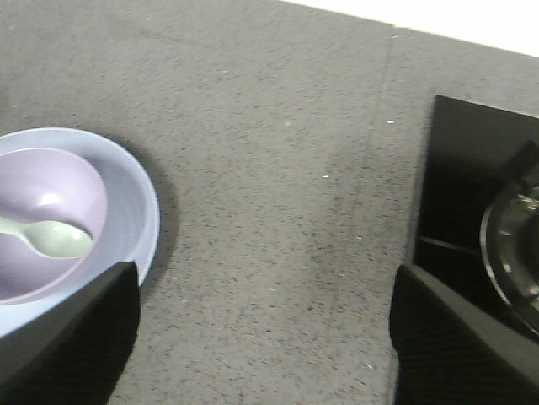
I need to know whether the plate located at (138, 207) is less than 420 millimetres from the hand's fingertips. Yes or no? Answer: yes
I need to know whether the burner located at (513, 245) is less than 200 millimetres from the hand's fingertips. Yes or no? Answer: no
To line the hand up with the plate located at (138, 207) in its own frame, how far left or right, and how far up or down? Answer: left: 121 millimetres, down: 84 millimetres
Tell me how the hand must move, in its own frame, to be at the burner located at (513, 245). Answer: right: 223 millimetres, down: 114 millimetres, forward: 238 millimetres
